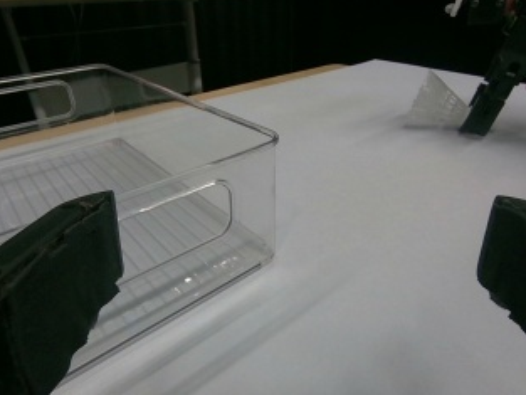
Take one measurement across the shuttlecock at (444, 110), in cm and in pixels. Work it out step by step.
True span ≈ 5.6 cm
Endpoints: (415, 96), (462, 120)
Span in the image = sqrt((462 - 415)^2 + (120 - 96)^2) = 53 px
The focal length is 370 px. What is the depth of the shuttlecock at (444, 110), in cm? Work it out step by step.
Distance = focal length * true span / span in the image = 370 * 5.6 / 53 = 39.1 cm
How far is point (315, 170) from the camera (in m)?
0.319
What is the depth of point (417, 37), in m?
1.175
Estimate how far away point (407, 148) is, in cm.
35.6
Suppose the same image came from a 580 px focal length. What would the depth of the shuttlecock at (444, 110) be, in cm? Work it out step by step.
Distance = focal length * true span / span in the image = 580 * 5.6 / 53 = 61.3 cm
